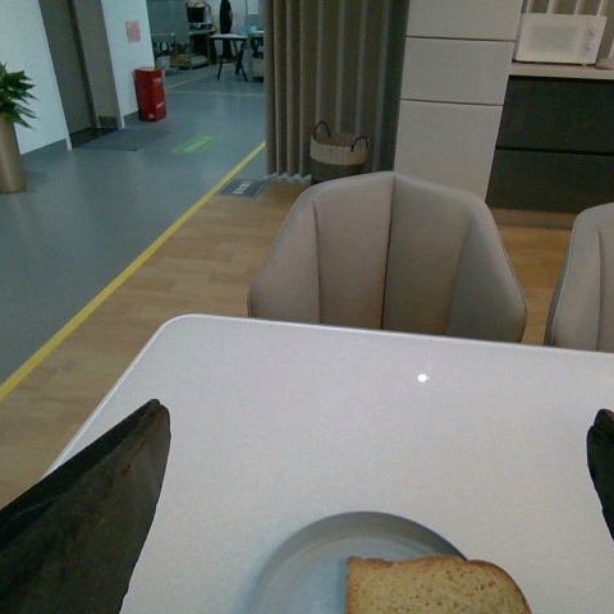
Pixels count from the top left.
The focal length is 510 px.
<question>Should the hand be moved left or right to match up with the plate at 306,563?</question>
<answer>Left!</answer>
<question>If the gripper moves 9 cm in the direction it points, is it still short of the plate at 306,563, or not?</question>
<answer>Yes</answer>
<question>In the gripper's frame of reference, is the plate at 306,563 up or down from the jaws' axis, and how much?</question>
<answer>Down by 34.4 cm</answer>
